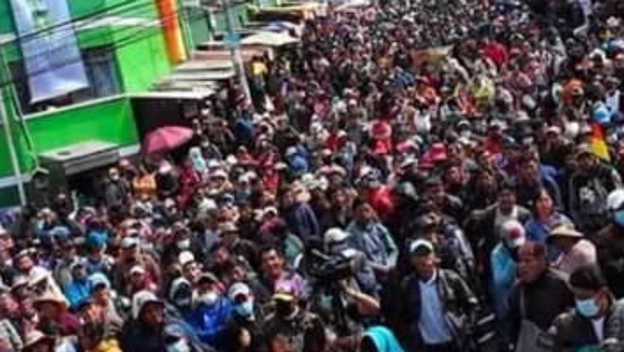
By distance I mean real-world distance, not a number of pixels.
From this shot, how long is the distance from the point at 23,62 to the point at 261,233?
17.0 meters

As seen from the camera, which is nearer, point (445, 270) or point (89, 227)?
point (445, 270)

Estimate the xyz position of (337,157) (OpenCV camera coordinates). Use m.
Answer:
(0.33, -0.24, 18.71)

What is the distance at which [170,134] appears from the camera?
27981 mm

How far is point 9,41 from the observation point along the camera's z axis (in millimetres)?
28906

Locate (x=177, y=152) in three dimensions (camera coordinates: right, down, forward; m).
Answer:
(-2.66, -0.47, 28.47)

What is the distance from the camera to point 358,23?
159ft

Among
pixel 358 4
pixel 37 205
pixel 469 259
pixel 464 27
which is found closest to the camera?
pixel 469 259

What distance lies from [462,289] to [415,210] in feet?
10.9

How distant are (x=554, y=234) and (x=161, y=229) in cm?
802

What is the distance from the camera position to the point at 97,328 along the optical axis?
987 cm

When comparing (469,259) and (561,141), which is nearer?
(469,259)

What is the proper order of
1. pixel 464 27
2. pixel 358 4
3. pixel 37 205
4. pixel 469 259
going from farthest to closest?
pixel 358 4 → pixel 464 27 → pixel 37 205 → pixel 469 259

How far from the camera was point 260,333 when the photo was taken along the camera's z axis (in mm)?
8898

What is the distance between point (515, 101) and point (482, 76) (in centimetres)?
225

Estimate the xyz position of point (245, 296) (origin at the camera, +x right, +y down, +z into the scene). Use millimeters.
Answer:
(-438, 800, 9500)

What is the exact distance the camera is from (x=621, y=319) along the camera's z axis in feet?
22.5

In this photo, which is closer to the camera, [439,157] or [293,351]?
[293,351]

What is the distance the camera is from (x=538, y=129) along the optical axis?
14.9m

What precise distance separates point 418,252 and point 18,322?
4.84m

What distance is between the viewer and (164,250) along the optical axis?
44.8 feet

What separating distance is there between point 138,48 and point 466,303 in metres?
24.8

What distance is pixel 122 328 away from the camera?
9.78 m
